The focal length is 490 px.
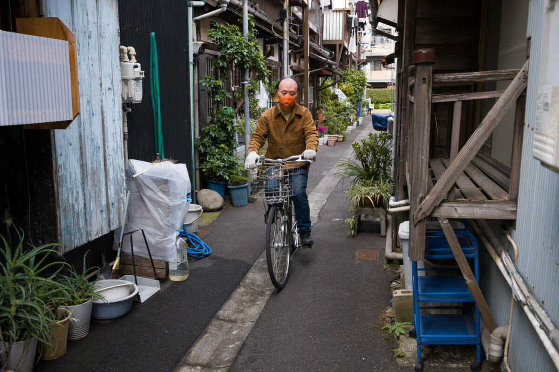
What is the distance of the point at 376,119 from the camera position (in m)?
13.0

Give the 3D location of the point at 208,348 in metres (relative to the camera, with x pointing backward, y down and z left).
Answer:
(-4.06, 1.34, 0.59)

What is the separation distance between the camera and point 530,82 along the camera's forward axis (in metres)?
2.95

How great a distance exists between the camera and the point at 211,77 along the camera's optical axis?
8703mm

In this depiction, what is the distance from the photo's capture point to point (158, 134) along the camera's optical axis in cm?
688

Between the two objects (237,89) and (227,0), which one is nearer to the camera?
(227,0)

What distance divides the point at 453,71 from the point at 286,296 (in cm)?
332

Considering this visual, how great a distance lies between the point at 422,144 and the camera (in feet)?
10.9

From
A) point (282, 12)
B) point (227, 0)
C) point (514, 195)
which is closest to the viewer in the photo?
point (514, 195)

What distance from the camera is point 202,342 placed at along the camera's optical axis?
4148 millimetres

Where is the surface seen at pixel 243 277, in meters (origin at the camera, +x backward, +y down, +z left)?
(-5.59, 1.04, 0.41)

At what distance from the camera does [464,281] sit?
12.6ft

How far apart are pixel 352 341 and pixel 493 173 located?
196 cm

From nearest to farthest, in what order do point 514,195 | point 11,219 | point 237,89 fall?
1. point 514,195
2. point 11,219
3. point 237,89

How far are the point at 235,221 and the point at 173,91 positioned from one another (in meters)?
2.23

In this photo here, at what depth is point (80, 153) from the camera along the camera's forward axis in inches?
171

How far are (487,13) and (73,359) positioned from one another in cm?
542

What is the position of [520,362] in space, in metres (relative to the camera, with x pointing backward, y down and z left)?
(-3.07, 1.10, -1.51)

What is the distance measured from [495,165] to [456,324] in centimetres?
184

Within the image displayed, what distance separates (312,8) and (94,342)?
22.6 metres

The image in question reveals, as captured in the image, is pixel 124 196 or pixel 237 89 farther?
pixel 237 89

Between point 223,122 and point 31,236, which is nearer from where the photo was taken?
point 31,236

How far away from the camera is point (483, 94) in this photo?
3.25m
